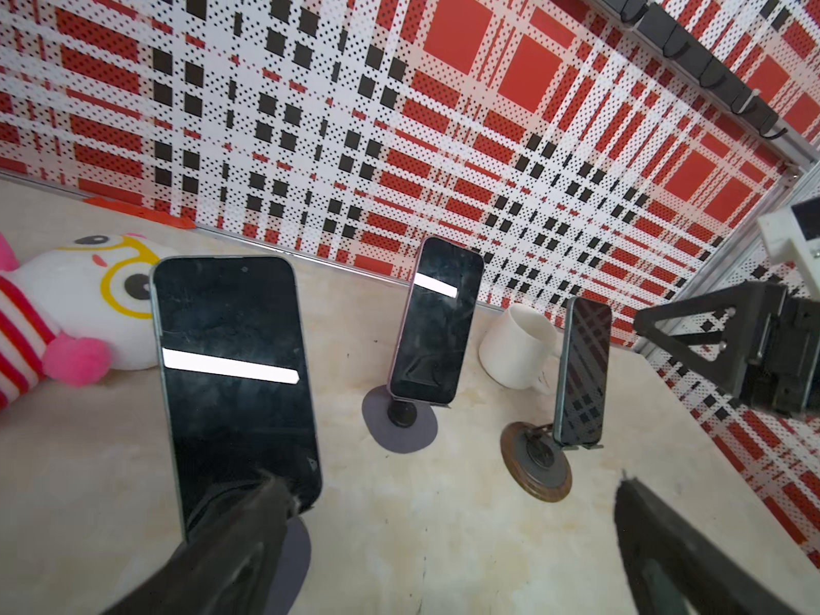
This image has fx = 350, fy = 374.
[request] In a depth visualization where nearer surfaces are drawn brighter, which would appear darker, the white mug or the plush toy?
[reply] The white mug.
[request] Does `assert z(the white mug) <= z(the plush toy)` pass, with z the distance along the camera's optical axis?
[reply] No.
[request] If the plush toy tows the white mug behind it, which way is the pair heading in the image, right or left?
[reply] Left.
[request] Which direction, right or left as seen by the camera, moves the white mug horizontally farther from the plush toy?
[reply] Right.
